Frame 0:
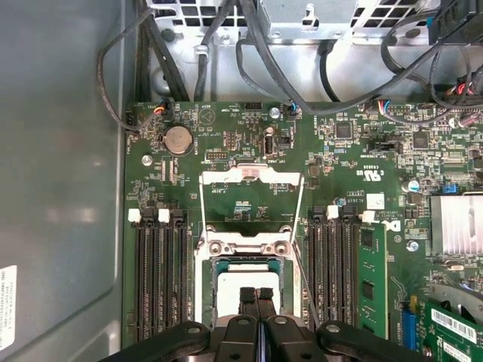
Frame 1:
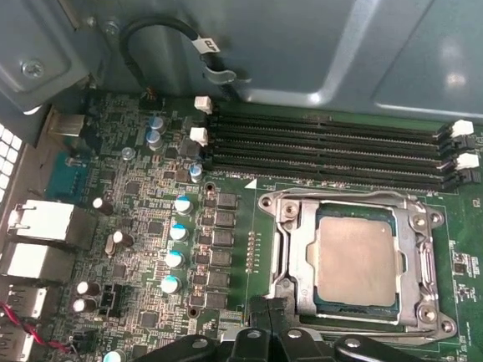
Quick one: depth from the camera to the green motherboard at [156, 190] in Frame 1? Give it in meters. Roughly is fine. Estimated at 0.18 m.
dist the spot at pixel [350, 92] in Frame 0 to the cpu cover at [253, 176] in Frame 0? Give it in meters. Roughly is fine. I'd say 0.11 m.
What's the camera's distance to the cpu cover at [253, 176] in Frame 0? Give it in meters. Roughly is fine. Somewhere near 0.21 m.
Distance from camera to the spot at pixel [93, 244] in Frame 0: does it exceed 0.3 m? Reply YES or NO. NO
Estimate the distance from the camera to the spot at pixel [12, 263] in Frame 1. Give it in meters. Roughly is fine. The camera is 0.14 m from the spot at pixel [12, 263] in Frame 1.
